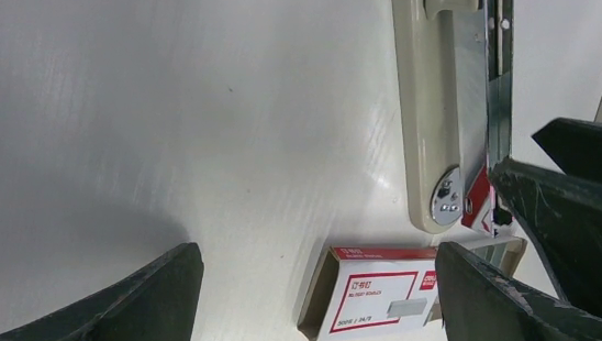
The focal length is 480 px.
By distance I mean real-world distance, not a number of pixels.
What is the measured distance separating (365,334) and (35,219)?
0.138m

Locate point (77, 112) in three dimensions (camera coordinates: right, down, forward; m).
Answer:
(-0.055, -0.014, 0.120)

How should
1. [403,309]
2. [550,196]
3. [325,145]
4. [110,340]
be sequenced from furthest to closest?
[403,309] > [325,145] > [550,196] > [110,340]

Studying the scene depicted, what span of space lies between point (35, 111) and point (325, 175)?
9.4 centimetres

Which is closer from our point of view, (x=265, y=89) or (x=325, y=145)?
(x=265, y=89)

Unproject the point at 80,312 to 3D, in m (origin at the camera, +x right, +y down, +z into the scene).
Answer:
(-0.042, 0.027, 0.091)

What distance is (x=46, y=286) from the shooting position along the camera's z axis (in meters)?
0.130

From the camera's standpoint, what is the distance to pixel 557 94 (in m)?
0.250

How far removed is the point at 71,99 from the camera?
0.118m

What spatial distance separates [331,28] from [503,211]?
99mm

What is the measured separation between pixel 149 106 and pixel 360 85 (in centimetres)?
7.4

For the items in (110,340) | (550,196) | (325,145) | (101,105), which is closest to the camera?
(110,340)

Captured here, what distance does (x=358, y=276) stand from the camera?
0.184 meters

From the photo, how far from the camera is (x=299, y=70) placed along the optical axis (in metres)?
0.153

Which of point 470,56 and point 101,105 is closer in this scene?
point 101,105

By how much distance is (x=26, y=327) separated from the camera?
85 mm

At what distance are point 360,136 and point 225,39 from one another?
0.065 m

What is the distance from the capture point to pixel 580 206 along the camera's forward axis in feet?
0.447

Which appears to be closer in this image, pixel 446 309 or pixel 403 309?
pixel 446 309

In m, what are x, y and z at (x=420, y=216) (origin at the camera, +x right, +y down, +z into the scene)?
(0.052, 0.020, 0.204)

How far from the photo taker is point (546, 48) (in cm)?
23.0

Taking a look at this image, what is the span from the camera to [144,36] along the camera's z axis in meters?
0.123

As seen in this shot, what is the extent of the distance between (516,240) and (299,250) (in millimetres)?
150
